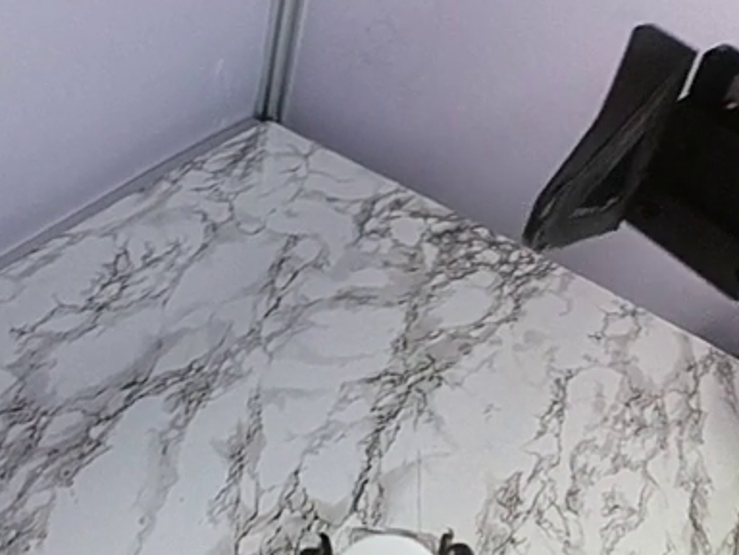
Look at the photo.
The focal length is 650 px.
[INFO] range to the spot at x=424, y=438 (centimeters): 52.3
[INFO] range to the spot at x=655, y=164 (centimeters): 19.8
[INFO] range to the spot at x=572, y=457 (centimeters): 53.4
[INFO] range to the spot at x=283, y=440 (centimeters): 49.6
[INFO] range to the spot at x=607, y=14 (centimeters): 61.8
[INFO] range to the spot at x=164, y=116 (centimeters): 72.1
